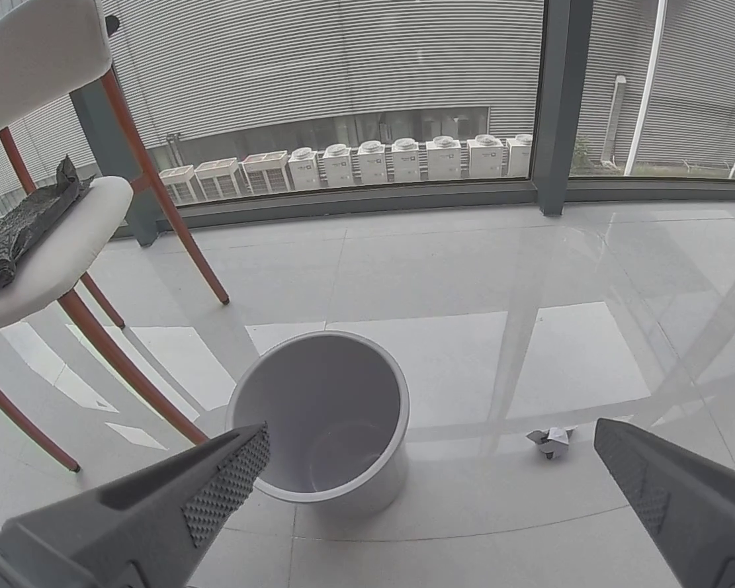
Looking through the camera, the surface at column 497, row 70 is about 84.8 cm away.
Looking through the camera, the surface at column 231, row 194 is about 121.2 cm away.
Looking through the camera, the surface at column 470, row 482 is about 51.5 cm away.
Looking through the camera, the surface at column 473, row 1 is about 72.3 cm away.
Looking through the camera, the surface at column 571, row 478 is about 47.9 cm away.
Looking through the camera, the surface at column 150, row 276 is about 102.0 cm away.
